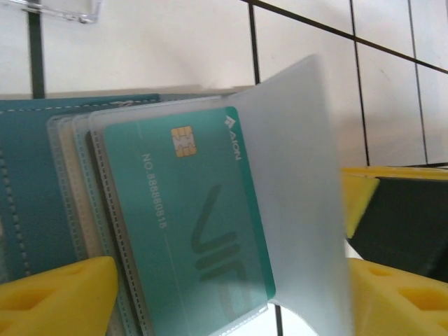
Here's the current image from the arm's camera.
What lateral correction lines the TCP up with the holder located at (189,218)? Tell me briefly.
About 1.5 cm left, I think.
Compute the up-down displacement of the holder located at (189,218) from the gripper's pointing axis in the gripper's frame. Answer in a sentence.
The holder located at (189,218) is 0.7 cm up.
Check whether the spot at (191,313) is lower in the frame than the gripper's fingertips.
Yes.
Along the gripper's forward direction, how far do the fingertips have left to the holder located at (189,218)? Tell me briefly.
About 2.0 cm, forward only.
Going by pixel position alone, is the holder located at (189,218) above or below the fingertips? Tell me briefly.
In the photo, the holder located at (189,218) is above the fingertips.
